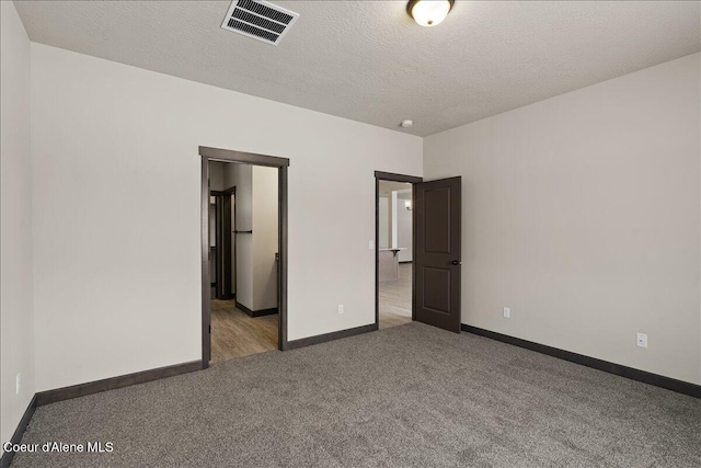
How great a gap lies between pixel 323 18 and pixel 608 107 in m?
2.82

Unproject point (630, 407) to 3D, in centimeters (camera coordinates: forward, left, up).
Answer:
(261, -212, -131)

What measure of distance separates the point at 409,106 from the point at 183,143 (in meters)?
2.43

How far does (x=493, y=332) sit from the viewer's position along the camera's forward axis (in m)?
4.29

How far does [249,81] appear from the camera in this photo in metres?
3.29

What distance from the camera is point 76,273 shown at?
274 centimetres

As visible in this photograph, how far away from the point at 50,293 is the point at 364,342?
301cm

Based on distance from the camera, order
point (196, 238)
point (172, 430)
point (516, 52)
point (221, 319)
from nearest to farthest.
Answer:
point (172, 430) < point (516, 52) < point (196, 238) < point (221, 319)

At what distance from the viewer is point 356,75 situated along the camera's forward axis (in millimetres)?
3141

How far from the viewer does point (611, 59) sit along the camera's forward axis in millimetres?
2865

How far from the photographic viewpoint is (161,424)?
7.71 feet

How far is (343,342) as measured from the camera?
4148 millimetres

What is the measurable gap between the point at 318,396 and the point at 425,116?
337 centimetres

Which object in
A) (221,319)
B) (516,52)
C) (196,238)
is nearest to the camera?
(516,52)

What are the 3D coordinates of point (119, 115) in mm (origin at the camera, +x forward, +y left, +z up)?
(2928, 1959, 1005)

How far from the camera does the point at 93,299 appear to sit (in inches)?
111

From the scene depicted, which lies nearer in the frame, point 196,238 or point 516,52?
point 516,52

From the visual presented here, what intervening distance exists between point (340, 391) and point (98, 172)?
269 centimetres

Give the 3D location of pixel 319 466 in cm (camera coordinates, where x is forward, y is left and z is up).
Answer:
(194, 18, -131)

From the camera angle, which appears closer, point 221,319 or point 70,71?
point 70,71

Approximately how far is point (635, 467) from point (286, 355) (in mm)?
2892

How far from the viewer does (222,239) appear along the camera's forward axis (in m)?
6.52

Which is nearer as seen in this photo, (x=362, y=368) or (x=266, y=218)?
(x=362, y=368)
